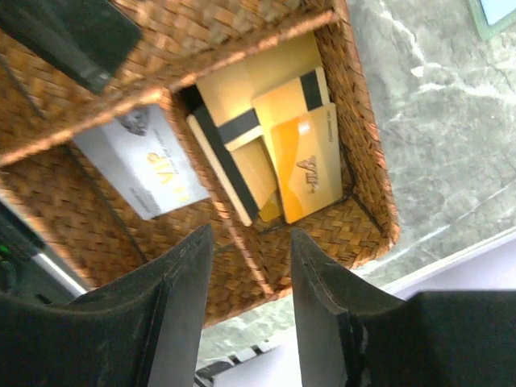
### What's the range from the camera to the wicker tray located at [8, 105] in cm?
20.6 centimeters

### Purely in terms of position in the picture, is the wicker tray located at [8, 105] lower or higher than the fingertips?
Higher

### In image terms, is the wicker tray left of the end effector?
Yep

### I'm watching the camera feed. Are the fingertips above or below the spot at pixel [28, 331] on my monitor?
Above

